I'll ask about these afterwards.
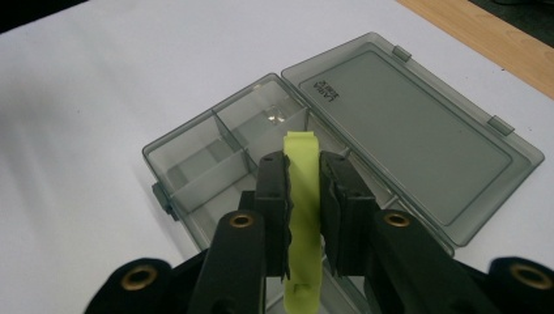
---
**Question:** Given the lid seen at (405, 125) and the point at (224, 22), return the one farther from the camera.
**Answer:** the point at (224, 22)

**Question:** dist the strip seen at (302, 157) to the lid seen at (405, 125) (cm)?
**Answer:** 21 cm

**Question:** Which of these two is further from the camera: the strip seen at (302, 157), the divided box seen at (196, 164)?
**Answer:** the divided box

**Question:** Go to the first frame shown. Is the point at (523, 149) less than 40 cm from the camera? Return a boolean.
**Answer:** true

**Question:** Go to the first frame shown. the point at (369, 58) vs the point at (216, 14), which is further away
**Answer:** the point at (216, 14)

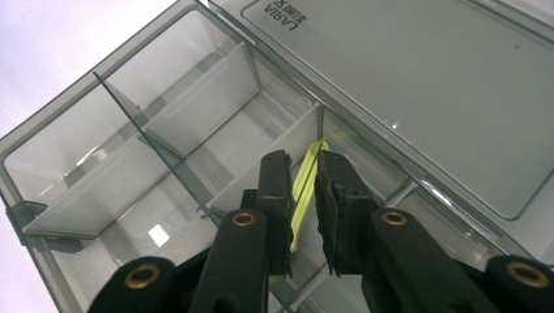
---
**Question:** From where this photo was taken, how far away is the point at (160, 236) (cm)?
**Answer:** 15 cm

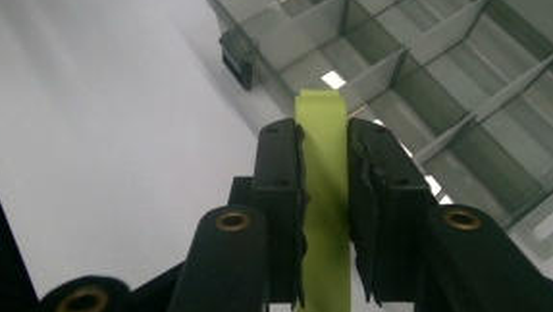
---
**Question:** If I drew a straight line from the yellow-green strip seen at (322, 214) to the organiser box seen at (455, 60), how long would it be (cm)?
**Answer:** 21 cm

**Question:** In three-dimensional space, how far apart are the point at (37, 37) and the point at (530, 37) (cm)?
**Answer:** 30 cm

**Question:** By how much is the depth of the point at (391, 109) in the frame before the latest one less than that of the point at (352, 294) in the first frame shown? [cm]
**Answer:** 5 cm

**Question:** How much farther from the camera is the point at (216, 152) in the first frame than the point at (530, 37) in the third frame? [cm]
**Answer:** 4 cm

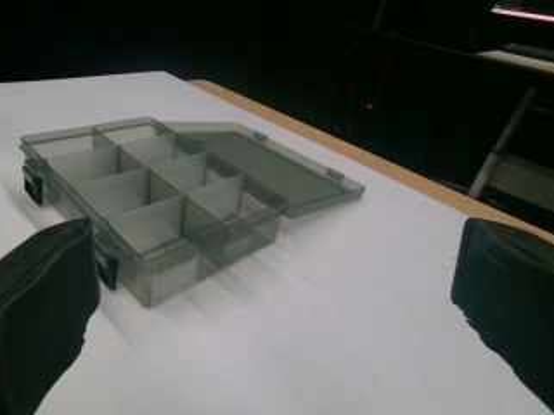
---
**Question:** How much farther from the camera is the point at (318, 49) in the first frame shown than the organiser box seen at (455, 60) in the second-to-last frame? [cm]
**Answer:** 7 cm

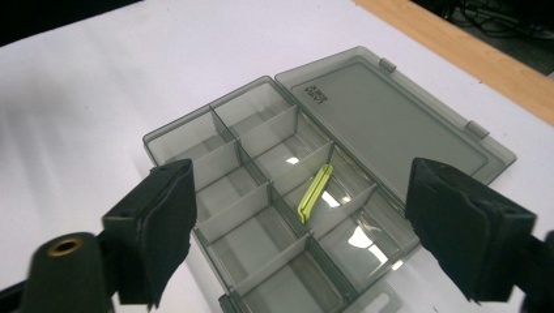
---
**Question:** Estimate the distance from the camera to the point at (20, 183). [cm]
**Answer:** 26 cm

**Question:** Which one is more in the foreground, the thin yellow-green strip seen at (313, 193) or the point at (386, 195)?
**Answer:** the point at (386, 195)

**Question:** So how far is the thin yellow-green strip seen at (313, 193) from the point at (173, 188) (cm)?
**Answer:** 18 cm

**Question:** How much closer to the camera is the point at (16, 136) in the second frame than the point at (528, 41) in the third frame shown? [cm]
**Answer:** 9 cm

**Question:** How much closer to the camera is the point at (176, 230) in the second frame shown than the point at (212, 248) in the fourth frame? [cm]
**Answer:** 9 cm

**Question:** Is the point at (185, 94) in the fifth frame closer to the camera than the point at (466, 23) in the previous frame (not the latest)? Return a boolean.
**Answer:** true

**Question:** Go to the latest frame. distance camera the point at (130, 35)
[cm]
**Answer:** 38 cm

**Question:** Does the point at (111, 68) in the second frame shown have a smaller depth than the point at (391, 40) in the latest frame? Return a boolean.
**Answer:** true

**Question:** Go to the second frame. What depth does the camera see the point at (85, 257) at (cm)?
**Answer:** 15 cm

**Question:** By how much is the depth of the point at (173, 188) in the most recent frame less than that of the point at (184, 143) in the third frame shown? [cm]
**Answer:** 17 cm

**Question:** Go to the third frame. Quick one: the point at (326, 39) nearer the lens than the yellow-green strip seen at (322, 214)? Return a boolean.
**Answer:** false

